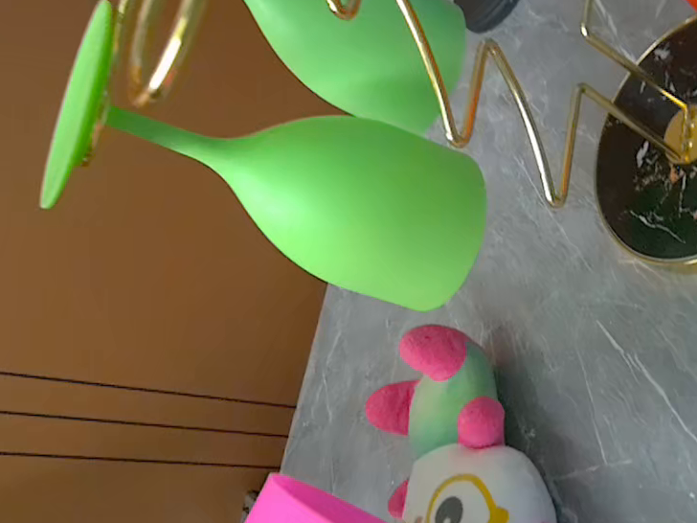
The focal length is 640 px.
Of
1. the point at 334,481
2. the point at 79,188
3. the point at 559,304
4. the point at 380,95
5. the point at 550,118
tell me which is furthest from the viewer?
the point at 79,188

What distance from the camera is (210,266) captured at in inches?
32.31

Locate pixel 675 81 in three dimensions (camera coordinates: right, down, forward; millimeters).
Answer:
(206, -108, 371)

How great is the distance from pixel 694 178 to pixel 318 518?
0.929ft

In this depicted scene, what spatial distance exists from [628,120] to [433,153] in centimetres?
14.5

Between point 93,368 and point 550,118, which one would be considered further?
point 93,368

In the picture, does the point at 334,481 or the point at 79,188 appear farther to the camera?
the point at 79,188

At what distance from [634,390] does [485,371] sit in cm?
11.5

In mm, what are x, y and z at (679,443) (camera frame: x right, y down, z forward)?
(187, 98, 333)

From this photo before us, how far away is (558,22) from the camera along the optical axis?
525mm

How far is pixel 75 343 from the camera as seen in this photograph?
2.551 feet

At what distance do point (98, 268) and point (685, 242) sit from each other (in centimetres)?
62.0

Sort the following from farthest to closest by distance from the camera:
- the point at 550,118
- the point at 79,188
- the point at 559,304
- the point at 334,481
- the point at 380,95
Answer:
1. the point at 79,188
2. the point at 334,481
3. the point at 550,118
4. the point at 559,304
5. the point at 380,95

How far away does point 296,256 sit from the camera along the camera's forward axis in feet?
1.041

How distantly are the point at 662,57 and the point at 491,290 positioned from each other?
0.221m

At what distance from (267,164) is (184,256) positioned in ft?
1.749

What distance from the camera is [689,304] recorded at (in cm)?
34.6

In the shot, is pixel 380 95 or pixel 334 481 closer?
pixel 380 95

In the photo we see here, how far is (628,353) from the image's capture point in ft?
1.249

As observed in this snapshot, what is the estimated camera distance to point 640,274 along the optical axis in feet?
1.263

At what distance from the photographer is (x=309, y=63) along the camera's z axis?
1.201 ft

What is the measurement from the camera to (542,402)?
441mm

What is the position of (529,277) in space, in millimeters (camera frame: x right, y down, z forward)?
(141, 11, 485)
